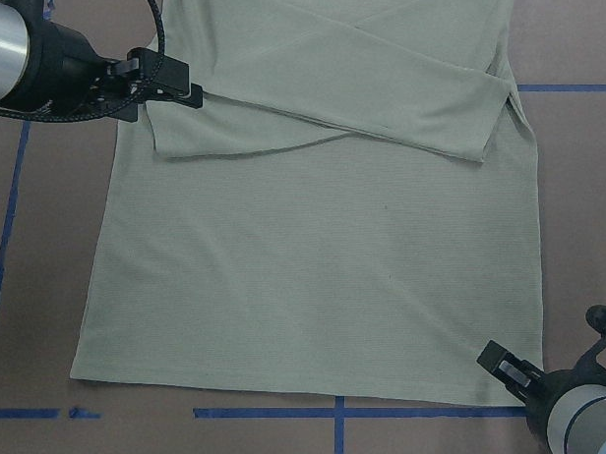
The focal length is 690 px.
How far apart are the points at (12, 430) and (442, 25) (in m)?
0.71
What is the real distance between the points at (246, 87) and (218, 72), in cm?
4.2
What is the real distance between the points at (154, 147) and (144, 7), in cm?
21.5
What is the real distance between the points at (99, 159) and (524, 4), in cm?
59.7
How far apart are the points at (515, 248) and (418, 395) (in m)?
0.21
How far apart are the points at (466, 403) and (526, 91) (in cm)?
39.8
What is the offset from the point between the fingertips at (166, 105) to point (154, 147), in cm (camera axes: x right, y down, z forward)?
-7.0, 3.4, 19.7
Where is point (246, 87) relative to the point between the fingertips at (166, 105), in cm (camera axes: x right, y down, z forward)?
4.0, -4.4, 22.6
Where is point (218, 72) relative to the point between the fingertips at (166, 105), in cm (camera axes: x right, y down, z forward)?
0.3, -6.5, 23.0
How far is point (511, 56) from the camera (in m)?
0.91
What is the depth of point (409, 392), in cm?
76.0
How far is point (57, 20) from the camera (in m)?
0.93
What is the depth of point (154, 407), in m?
0.76
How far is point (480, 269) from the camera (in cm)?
81.3
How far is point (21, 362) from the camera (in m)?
0.77
